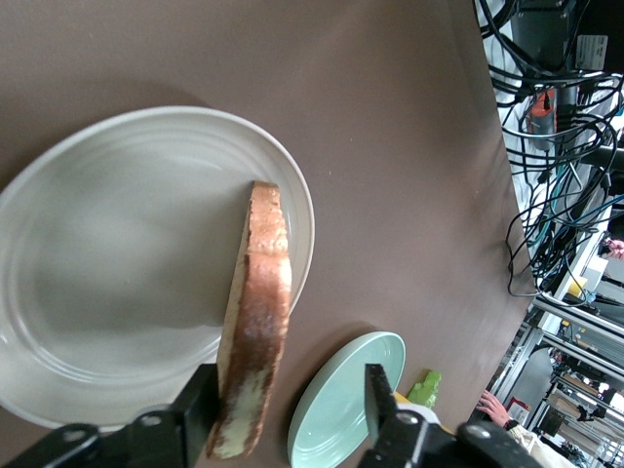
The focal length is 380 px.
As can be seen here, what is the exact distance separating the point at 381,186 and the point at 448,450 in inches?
11.30

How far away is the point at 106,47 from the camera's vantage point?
173 mm

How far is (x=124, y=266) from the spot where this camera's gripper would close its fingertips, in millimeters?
115

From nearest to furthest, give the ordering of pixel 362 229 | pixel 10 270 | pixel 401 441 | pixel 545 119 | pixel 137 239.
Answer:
1. pixel 401 441
2. pixel 10 270
3. pixel 137 239
4. pixel 362 229
5. pixel 545 119

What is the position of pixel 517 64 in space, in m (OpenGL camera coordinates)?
(0.242, 0.208, -0.449)

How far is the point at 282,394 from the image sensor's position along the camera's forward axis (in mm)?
385

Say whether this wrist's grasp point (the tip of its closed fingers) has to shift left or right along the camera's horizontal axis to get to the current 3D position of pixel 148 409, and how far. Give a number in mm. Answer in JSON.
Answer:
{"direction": "left", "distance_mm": 41}

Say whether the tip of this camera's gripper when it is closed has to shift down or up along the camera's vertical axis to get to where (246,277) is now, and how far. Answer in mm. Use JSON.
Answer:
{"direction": "up", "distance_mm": 48}

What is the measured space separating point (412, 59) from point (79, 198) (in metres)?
0.283

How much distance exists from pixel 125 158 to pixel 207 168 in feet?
0.152

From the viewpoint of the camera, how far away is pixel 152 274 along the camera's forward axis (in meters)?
0.223

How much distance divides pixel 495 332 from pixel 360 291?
0.748 m

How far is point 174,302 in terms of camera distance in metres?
0.240

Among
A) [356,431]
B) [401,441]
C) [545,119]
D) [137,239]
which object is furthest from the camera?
[545,119]

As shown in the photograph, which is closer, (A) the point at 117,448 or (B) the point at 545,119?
(A) the point at 117,448

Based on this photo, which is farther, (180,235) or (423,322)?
(423,322)

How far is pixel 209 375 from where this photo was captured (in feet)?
0.474

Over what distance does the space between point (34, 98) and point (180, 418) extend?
5.81 inches

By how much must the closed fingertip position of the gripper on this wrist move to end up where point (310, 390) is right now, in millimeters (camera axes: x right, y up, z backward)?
(5, -100, -236)

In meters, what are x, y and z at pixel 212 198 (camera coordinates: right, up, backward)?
(-0.063, 0.024, -0.230)

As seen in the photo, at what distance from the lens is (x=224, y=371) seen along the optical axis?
0.147 m

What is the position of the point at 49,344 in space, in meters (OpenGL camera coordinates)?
(-0.136, -0.055, -0.192)

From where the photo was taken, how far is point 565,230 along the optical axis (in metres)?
0.934

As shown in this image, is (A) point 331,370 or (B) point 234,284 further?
(A) point 331,370

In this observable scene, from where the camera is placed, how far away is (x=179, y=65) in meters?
0.197

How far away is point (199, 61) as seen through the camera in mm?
204

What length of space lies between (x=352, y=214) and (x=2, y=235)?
25.6 cm
